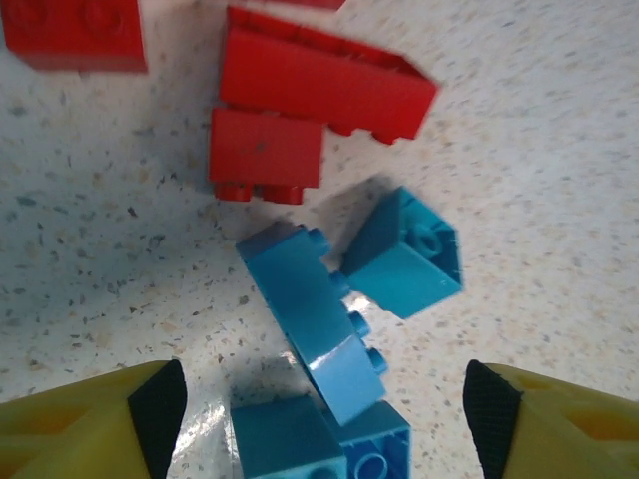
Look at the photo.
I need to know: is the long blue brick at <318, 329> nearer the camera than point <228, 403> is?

Yes.

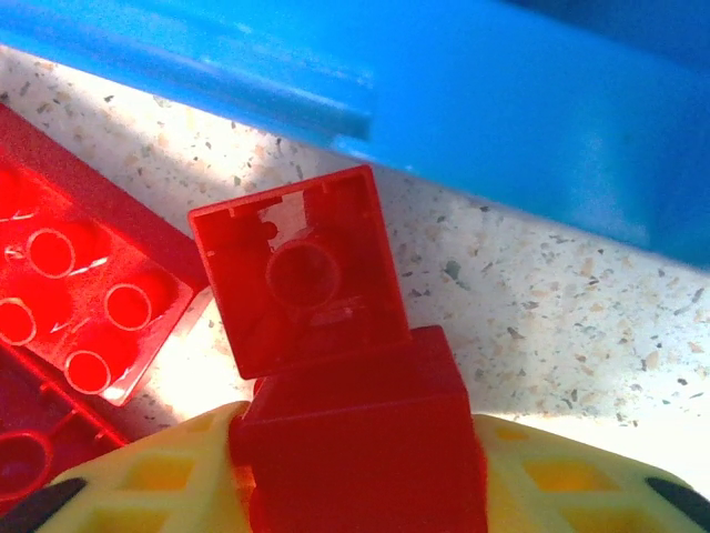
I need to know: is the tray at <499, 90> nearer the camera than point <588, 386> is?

Yes.

